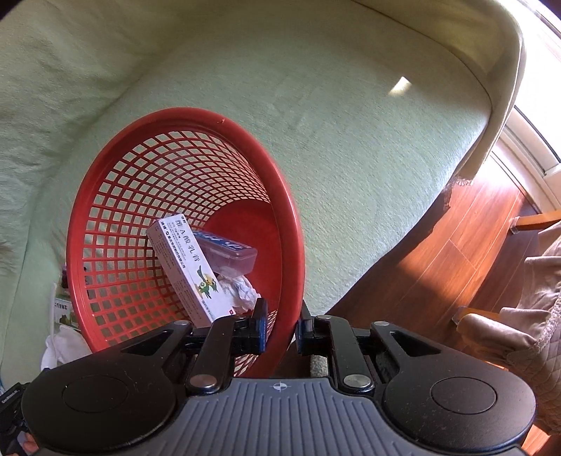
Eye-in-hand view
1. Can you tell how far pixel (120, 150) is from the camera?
14.5 cm
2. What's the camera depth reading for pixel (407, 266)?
68.6 cm
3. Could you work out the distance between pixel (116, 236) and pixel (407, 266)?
70.9 cm
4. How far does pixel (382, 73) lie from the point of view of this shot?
33.2 cm
